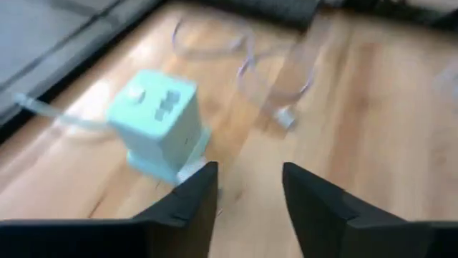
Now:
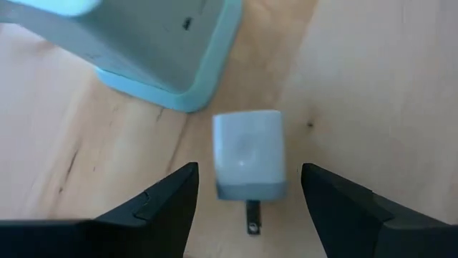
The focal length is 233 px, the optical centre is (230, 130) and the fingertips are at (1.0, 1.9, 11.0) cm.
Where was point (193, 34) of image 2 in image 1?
[187, 146]
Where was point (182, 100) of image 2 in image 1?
[175, 176]
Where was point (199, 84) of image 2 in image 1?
[185, 169]
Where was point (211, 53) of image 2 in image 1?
[193, 155]
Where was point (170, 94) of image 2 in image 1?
[169, 172]
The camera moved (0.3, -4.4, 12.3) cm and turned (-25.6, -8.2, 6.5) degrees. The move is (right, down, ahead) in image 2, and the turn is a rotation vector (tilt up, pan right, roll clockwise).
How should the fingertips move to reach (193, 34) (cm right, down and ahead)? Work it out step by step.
Match in image 1: (187, 146)
Lens distortion: small, but there's too little parallax to triangulate reliably
Depth ≈ 10.6 cm
Right of the camera = (x - centre x) * depth / focal length = (193 - 230) * 10.6 / 233 = -1.7 cm
Down from the camera = (y - centre y) * depth / focal length = (34 - 130) * 10.6 / 233 = -4.4 cm
From the fingertips = (right, down, depth) - fingertips = (-1.7, -4.4, 10.6) - (1.0, 1.9, 11.0) = (-2.7, -6.3, -0.4) cm
Between the fingers? no
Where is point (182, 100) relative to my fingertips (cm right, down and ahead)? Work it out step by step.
Match in image 1: (175, 176)
Lens distortion: small
With the camera's turn undone = (175, 176) rotated by (25.6, 8.2, -6.5) degrees = (209, 74)
Disparity in x = 209 - 182 = 27 px
Pixels from centre = 209 - 230 = -21 px
Depth = (focal length * move right - pixels from centre * move ahead) / disparity = (233 * 0.3 - (-21) * 12.3) / 27 = (69.9 - (-258.3)) / 27 = 328.2 / 27 = 12.2 cm
Right of the camera = (x - centre x) * depth / focal length = (182 - 230) * 12.2 / 233 = -2.5 cm
Down from the camera = (y - centre y) * depth / focal length = (100 - 130) * 12.2 / 233 = -1.6 cm
From the fingertips = (right, down, depth) - fingertips = (-2.5, -1.6, 12.2) - (1.0, 1.9, 11.0) = (-3.5, -3.5, 1.2) cm
Between the fingers? no
